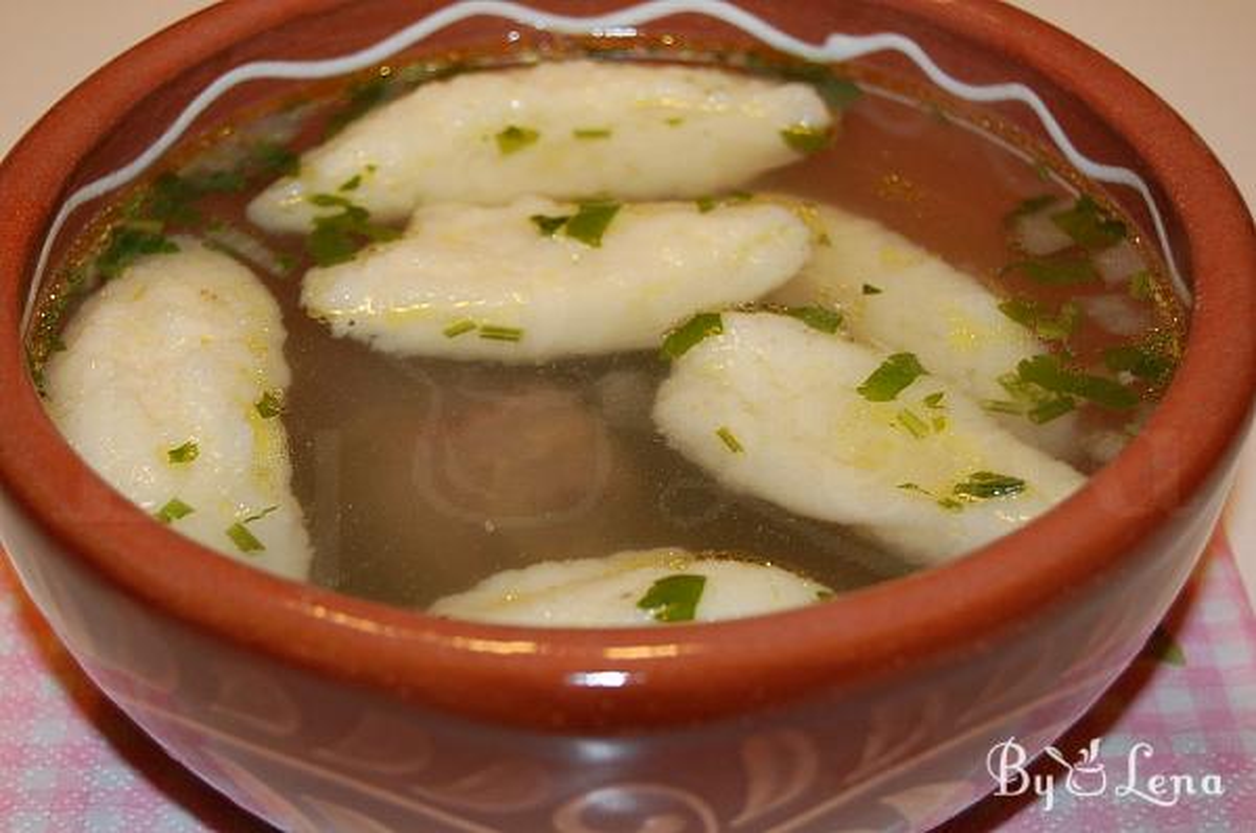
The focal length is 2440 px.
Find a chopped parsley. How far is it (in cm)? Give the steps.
Pixel: (344, 231)
Edge pixels: (306, 237), (400, 233)
Apparent size = √((400 - 306)² + (237 - 233)²) = 94 px
Physical size ≈ 1.2 cm
Distance = focal length × physical size / apparent size = 2440 × 1.2 / 94 = 31.1 cm
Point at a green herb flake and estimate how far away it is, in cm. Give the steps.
Pixel: (1056, 271)
Edge pixels: (1003, 268), (1097, 273)
Apparent size = √((1097 - 1003)² + (273 - 268)²) = 94 px
Physical size ≈ 1.2 cm
Distance = focal length × physical size / apparent size = 2440 × 1.2 / 94 = 31.1 cm
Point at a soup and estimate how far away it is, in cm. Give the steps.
Pixel: (601, 331)
Edge pixels: (32, 348), (1179, 331)
Apparent size = √((1179 - 32)² + (348 - 331)²) = 1147 px
Physical size ≈ 13.9 cm
Distance = focal length × physical size / apparent size = 2440 × 13.9 / 1147 = 29.6 cm
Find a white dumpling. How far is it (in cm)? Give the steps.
Pixel: (551, 141)
Edge pixels: (250, 208), (827, 111)
Apparent size = √((827 - 250)² + (208 - 111)²) = 585 px
Physical size ≈ 7.9 cm
Distance = focal length × physical size / apparent size = 2440 × 7.9 / 585 = 33.0 cm
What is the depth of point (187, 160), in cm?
32.0
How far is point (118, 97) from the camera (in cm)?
29.4
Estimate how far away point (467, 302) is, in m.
0.298
